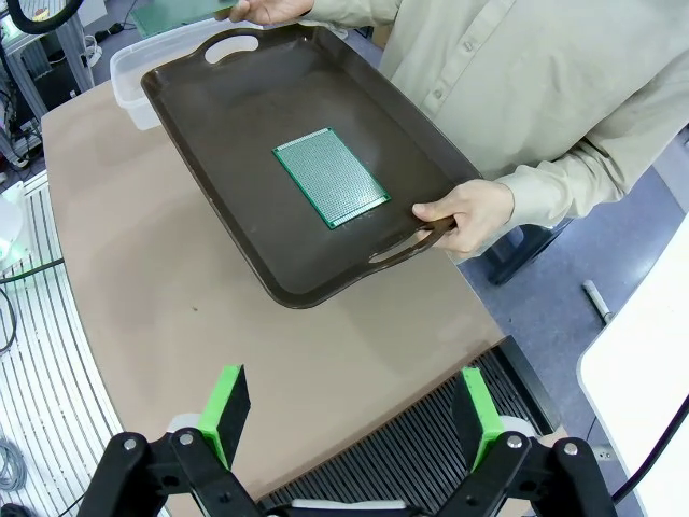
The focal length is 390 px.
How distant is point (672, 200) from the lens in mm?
2178

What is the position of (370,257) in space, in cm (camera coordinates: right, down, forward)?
(2.9, -1.0, 42.4)

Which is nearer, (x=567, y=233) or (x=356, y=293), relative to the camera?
(x=356, y=293)

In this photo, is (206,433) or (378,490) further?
(378,490)

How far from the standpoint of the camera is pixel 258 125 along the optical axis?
1.567ft

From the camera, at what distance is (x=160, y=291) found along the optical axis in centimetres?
56.4

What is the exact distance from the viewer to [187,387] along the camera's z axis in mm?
517

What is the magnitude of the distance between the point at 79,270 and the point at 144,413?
0.269 metres

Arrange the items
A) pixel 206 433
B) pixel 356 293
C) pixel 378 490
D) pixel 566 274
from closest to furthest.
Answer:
pixel 206 433, pixel 378 490, pixel 356 293, pixel 566 274

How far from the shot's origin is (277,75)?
52.0cm

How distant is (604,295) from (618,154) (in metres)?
1.647

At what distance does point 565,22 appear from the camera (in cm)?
34.6

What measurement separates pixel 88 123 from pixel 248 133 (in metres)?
0.488

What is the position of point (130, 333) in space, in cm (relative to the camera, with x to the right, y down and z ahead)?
(-33.1, 10.3, 53.1)

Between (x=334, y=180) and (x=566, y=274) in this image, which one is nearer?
(x=334, y=180)

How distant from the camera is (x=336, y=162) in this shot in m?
0.473

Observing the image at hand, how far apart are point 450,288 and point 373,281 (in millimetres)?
134

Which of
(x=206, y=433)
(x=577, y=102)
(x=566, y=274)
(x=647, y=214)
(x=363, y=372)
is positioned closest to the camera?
(x=206, y=433)

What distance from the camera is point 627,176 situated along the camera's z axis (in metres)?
0.445

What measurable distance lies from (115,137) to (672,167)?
3454mm

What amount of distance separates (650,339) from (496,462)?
0.861 metres

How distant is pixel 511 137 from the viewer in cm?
49.7

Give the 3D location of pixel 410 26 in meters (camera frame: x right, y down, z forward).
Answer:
(0.106, -0.387, 0.534)
